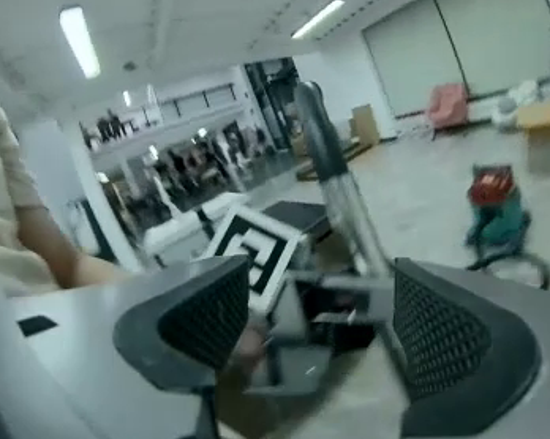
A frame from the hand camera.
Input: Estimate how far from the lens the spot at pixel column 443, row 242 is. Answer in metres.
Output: Looks like 1.43 meters.
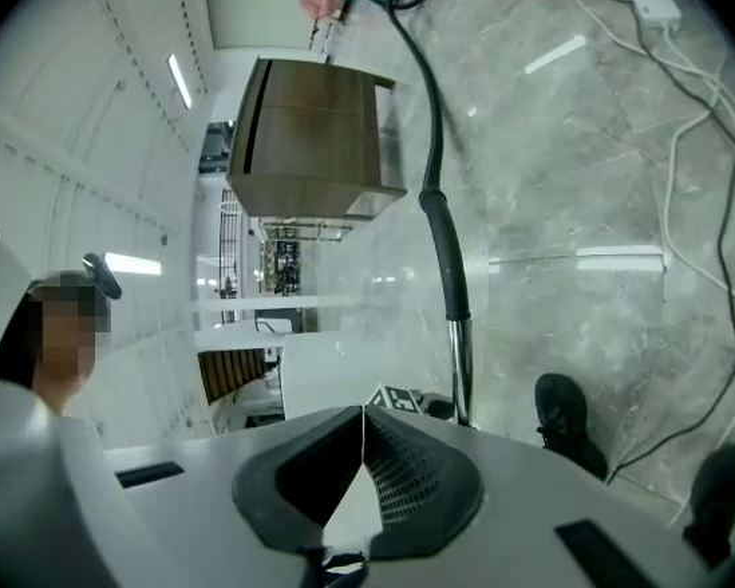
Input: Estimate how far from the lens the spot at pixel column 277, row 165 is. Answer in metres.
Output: Looks like 0.69 meters.
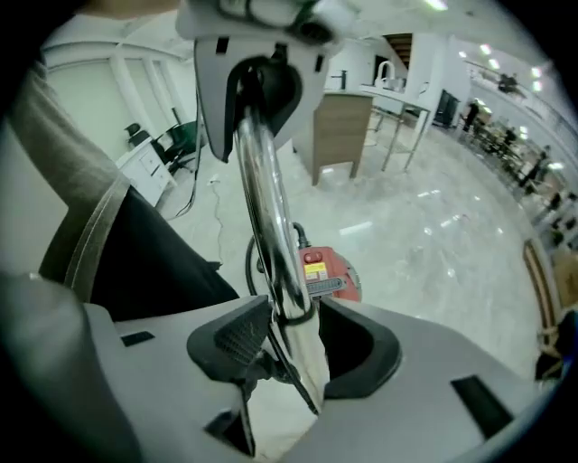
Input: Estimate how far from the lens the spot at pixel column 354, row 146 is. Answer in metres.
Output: Looks like 0.97 meters.
